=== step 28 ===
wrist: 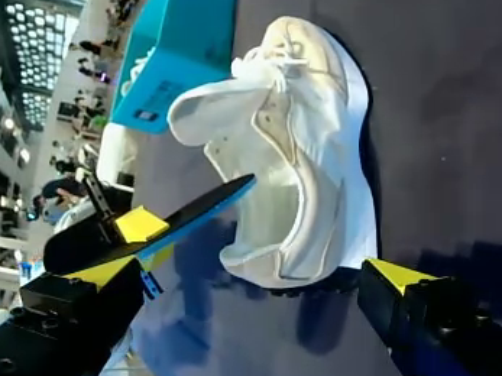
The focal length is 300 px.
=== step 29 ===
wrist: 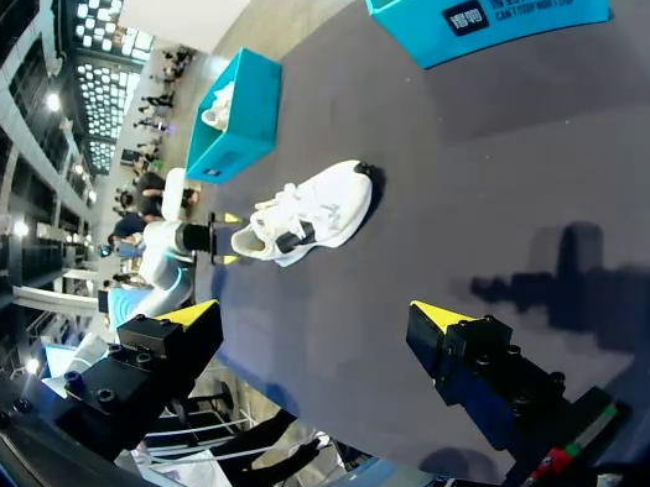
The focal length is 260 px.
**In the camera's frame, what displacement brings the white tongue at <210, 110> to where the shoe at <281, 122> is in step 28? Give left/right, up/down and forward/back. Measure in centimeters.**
Right by 5.2 cm, then down by 0.9 cm, then back by 0.0 cm.

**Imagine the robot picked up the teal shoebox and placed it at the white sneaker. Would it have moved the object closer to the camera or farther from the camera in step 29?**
Closer.

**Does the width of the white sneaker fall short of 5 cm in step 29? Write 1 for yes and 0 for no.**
0

